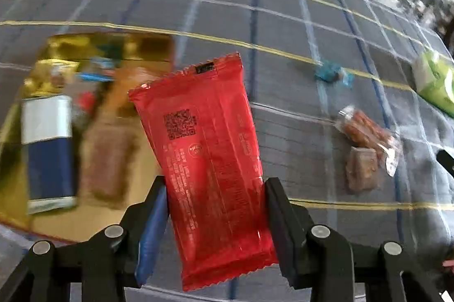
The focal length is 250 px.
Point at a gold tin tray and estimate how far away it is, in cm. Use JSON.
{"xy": [147, 50], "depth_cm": 30.2}
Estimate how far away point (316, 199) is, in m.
0.249
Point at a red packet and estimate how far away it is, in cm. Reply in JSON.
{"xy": [195, 115], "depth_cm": 11.4}
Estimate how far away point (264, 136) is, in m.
0.283
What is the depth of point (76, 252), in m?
0.067
